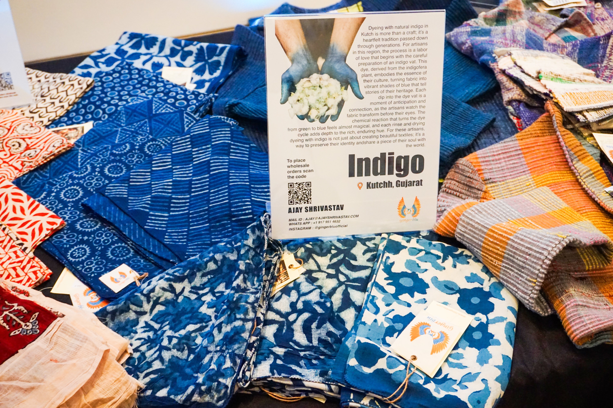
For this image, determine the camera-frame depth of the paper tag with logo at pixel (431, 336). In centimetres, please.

It's 85.8 centimetres away.

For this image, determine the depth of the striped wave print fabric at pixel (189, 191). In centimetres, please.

It's 102.5 centimetres away.

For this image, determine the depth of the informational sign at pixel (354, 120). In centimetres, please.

It's 92.7 centimetres away.

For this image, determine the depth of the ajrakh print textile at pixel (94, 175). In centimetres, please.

It's 108.3 centimetres away.

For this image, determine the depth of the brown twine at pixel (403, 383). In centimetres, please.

It's 82.2 centimetres away.

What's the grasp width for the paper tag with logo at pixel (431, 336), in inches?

I'd put it at 2.2 inches.

